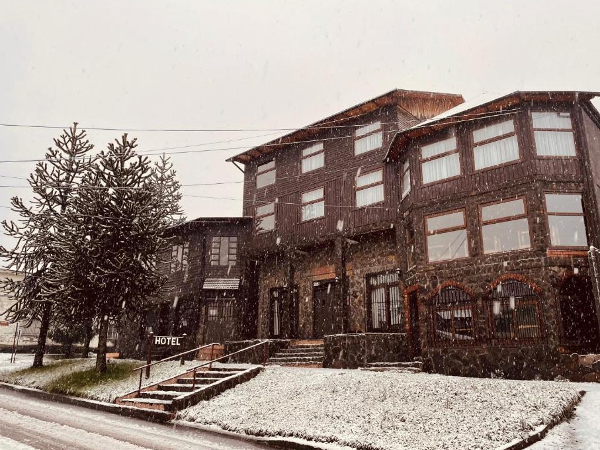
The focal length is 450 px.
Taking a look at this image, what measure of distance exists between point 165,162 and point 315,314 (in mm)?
14621

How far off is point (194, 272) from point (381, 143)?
12.7 metres

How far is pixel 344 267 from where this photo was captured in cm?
2127

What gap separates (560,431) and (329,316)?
1443 cm

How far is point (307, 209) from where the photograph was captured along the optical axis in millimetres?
23564

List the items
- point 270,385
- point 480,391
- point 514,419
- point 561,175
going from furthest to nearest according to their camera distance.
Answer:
point 561,175
point 270,385
point 480,391
point 514,419

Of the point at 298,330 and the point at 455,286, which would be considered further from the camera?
the point at 298,330

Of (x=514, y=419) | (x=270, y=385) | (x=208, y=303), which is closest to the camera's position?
(x=514, y=419)

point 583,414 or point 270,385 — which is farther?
point 270,385

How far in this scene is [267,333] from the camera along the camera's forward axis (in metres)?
23.7

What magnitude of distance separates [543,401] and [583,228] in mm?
8568

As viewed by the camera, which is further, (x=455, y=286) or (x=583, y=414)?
(x=455, y=286)

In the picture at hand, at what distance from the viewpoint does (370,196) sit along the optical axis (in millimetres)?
21240

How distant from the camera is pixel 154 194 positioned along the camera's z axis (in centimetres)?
1900

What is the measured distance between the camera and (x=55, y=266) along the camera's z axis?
61.6 ft

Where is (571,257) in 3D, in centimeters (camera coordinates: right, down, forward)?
(864, 104, 1421)

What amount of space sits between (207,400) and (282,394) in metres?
2.23

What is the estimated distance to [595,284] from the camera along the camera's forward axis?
1165cm

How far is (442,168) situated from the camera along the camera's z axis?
17.7 metres

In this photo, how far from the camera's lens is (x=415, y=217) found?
17827mm

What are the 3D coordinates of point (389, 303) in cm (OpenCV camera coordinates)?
(394, 343, 1970)

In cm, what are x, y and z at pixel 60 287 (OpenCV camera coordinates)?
(-907, 237, 1740)

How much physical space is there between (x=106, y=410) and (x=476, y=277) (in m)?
12.5
